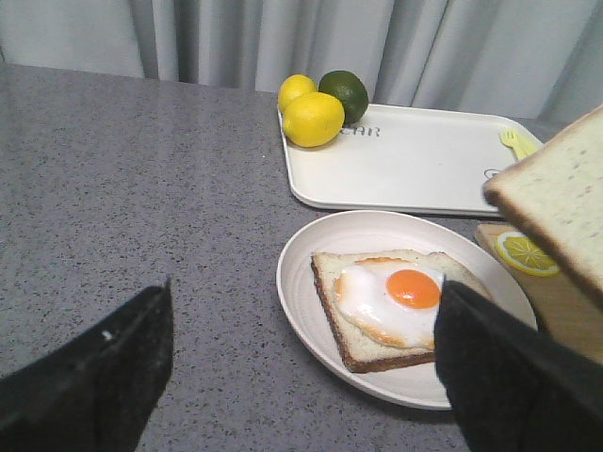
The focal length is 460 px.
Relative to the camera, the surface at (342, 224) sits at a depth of 16.7 inches.
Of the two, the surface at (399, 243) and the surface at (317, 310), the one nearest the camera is the surface at (317, 310).
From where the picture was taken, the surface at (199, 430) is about 10.6 inches away.
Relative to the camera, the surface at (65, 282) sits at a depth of 13.6 inches.
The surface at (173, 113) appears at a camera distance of 23.7 inches.
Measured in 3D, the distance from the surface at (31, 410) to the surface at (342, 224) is 14.6 inches.
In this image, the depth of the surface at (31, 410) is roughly 2.4 inches.
